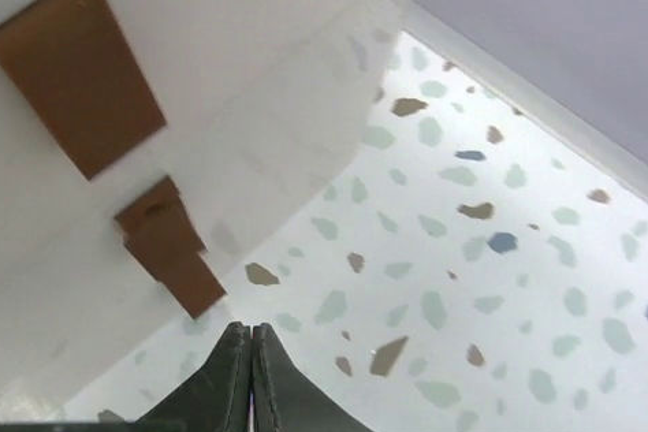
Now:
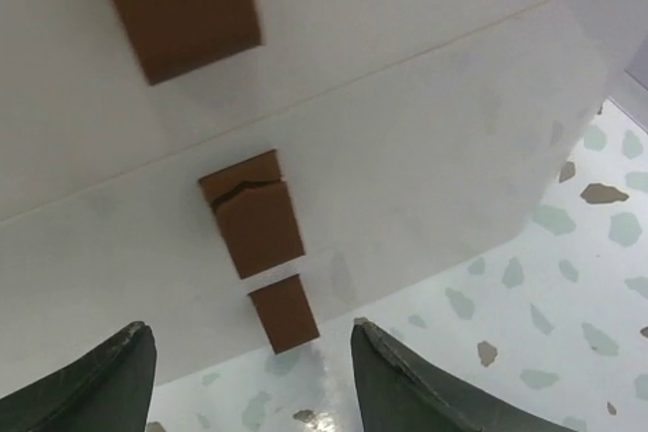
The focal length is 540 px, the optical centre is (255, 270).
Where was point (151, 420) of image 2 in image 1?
[100, 410]
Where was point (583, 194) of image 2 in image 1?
[393, 110]
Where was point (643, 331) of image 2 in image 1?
[459, 209]
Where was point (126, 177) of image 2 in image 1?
[61, 236]
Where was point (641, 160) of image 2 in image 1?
[428, 71]
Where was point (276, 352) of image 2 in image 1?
[193, 317]
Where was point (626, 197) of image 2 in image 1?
[425, 105]
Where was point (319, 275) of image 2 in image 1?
[213, 245]
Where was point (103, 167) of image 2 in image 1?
[44, 237]
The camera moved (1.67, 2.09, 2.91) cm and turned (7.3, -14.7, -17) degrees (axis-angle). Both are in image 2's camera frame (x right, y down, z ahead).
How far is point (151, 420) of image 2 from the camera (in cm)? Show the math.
In image 1: (100, 410)
Lens distortion: small
With the camera's turn undone = (100, 410) rotated by (-7.3, 14.7, 17) degrees = (195, 445)
Parallax in x = 195 - 151 = 44 px
Pixels from centre = 195 - 255 = -60 px
Depth = (focal length * move right - pixels from centre * move ahead) / parallax = (540 * 1.67 - (-60) * 2.91) / 44 = (901.8 - (-174.6)) / 44 = 1076.4 / 44 = 24.5 cm
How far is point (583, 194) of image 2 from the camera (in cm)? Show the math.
In image 1: (393, 110)
Lens distortion: small
With the camera's turn undone = (393, 110) rotated by (-7.3, 14.7, 17) degrees = (583, 240)
Parallax in y = 240 - 194 = 46 px
Pixels from centre = 240 - 270 = -30 px
Depth = (focal length * move down - pixels from centre * move ahead) / parallax = (540 * 2.09 - (-30) * 2.91) / 46 = (1128.6 - (-87.3)) / 46 = 1215.9 / 46 = 26.4 cm
